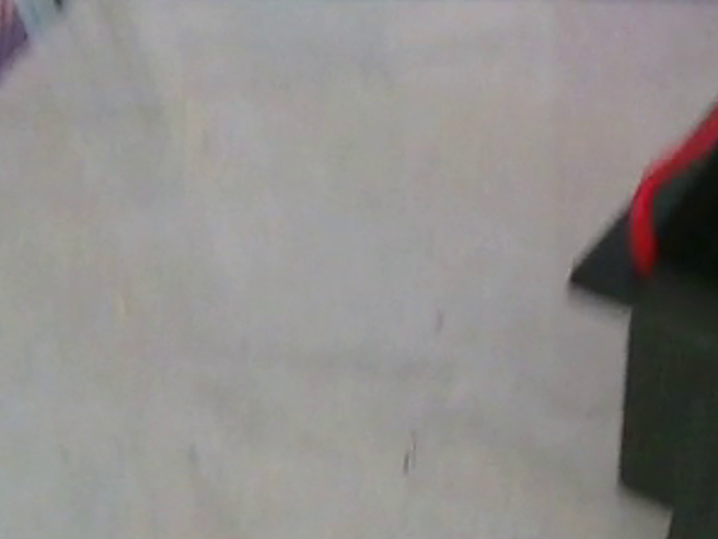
Q: Point (x=702, y=259) is how far from the camera?
A: 20.4 cm.
Q: Need depth of point (x=102, y=257) from the camera.
A: 33.2 cm.
Q: How far from the camera would you say point (x=134, y=385) is?
A: 28.4 cm.
Q: What's the distance from my viewpoint to point (x=71, y=242)?
A: 34.1 cm.
Q: Which object has the greater depth, point (x=678, y=460) or point (x=262, y=421)?
A: Point (x=262, y=421).
Q: Checking: how far is point (x=702, y=259) from point (x=262, y=421)?
A: 12.8 cm.
Q: What's the straight distance from point (x=281, y=298) over to point (x=678, y=460)?
A: 14.1 cm.
